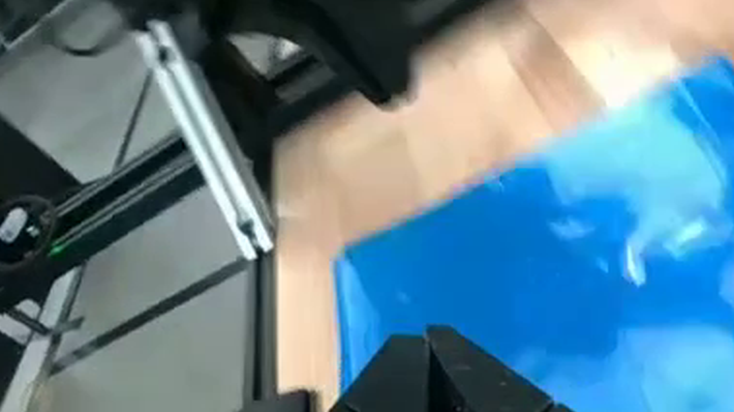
depth of point 653,382 - 17.7 centimetres
lens-to-point 421,192 distance - 30.5 centimetres
true distance point 53,304 to point 421,192 - 236.0 centimetres
sensor-to-point 628,68 distance - 28.3 centimetres
point 483,60 camera depth - 35.3 centimetres
range point 217,122 to point 359,0 - 14.2 centimetres
depth of point 217,122 - 37.7 centimetres
